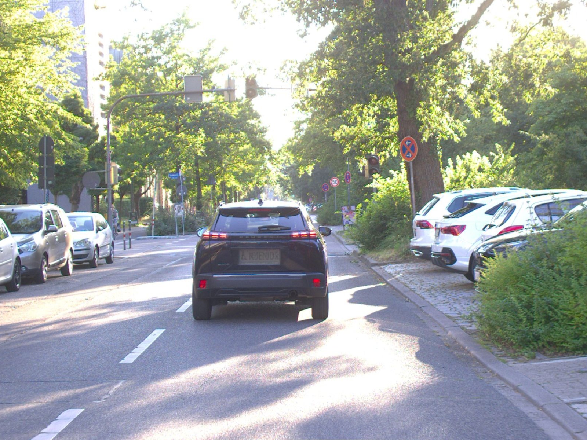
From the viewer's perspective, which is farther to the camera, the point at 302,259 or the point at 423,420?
the point at 302,259

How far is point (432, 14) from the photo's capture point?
1094 inches

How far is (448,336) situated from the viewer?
14806 mm

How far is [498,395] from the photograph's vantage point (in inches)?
403

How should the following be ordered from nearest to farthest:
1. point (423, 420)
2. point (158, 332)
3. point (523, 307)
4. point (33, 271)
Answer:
point (423, 420)
point (523, 307)
point (158, 332)
point (33, 271)

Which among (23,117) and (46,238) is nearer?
(46,238)

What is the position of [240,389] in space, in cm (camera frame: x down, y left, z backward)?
(138, 43, -1030)

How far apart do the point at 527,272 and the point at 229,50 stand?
6045 cm

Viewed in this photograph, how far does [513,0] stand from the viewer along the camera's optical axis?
88.8ft

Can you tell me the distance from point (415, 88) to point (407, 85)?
0.27 metres

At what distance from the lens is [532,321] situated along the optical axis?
13.0m

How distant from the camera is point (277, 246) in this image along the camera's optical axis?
15.3 m

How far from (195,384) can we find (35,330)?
219 inches

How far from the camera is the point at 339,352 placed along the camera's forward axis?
12914 millimetres

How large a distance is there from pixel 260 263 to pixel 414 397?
5557 millimetres

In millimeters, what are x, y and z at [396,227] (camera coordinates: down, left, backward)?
(221, -2909, -35358)

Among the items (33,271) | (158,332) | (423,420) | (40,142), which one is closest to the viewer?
(423,420)

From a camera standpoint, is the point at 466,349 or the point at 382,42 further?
the point at 382,42

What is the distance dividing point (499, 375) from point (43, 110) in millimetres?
33989

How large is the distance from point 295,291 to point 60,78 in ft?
95.7

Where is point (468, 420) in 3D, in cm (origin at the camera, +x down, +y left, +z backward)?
(140, -123, -884)

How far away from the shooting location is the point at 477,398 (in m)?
9.92

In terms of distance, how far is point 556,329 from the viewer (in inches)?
499
